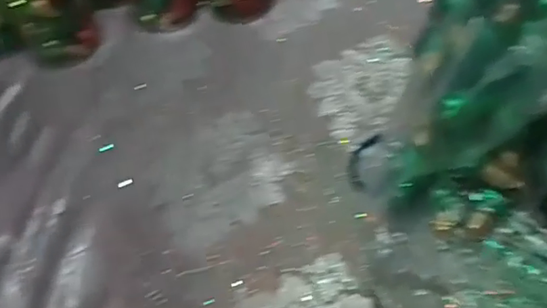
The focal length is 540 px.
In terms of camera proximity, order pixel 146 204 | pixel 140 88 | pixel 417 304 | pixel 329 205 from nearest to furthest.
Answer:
pixel 417 304
pixel 329 205
pixel 146 204
pixel 140 88

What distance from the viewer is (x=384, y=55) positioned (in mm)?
804

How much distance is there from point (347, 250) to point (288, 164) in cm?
14.4

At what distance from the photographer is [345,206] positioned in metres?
0.650

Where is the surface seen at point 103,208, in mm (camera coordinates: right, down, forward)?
(-228, 73, 717)

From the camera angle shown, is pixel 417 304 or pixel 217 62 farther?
pixel 217 62

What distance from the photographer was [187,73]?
2.714ft

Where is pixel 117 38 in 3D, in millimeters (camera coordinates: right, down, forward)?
(-253, -186, 860)

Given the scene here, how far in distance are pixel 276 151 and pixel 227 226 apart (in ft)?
0.431

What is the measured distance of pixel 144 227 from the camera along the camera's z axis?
0.708m

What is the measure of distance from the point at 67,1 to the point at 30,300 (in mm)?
434

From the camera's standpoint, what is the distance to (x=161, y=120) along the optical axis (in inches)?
31.26

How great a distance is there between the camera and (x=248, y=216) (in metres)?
0.672

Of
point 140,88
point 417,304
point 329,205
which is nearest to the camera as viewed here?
point 417,304

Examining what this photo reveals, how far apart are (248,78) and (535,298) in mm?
474

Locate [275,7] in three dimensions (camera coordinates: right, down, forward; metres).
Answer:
(0.003, -0.248, 0.905)

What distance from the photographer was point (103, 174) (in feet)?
2.434

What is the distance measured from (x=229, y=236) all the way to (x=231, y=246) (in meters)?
0.013

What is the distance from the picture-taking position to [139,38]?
33.81 inches

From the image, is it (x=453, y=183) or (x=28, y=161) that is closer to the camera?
(x=453, y=183)

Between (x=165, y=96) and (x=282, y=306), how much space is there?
37.0 centimetres

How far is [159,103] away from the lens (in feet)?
2.644

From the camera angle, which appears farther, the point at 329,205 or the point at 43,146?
the point at 43,146
